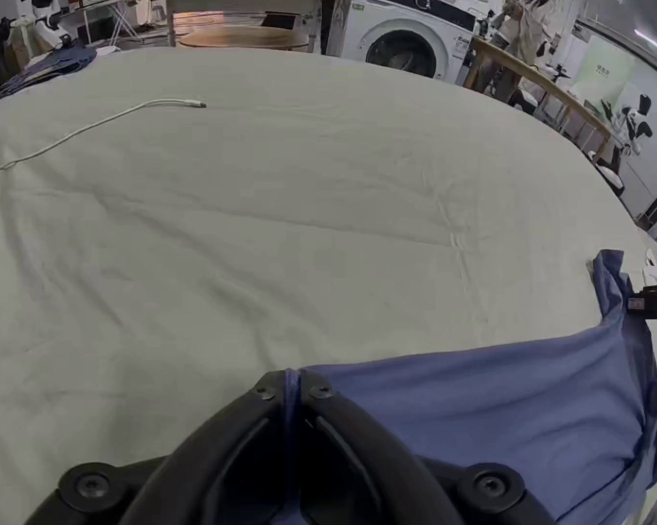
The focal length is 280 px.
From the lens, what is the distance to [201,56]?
1.455 feet

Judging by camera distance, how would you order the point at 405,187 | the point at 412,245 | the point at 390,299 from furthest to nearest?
the point at 405,187 → the point at 412,245 → the point at 390,299

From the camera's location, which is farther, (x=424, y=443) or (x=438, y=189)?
(x=438, y=189)

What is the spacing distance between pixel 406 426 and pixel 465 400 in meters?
0.05

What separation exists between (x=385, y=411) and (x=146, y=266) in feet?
0.61

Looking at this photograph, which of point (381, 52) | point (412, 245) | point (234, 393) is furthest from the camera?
point (381, 52)

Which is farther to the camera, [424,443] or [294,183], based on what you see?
[294,183]

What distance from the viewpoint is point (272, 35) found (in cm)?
113.8

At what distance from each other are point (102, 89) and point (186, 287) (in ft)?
1.46

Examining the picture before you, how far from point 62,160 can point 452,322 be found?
1.385 feet

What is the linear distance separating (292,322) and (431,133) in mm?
372

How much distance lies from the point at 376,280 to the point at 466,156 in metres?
0.30

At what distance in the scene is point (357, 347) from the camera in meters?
0.18

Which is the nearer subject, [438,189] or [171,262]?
[171,262]

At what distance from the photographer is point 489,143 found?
43.9 centimetres

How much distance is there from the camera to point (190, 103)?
11.71 inches

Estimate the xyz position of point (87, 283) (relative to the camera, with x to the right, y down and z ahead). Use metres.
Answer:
(-0.168, 0.017, 0.144)

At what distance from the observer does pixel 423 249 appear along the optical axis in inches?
9.40

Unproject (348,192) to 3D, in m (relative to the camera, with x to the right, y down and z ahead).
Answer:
(0.020, -0.066, 0.257)

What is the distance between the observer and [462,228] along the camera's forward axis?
0.27 metres

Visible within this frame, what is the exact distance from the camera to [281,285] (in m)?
0.19

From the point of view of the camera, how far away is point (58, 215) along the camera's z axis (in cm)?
16.1

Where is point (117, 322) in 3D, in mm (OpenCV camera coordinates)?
(-133, 41, 140)
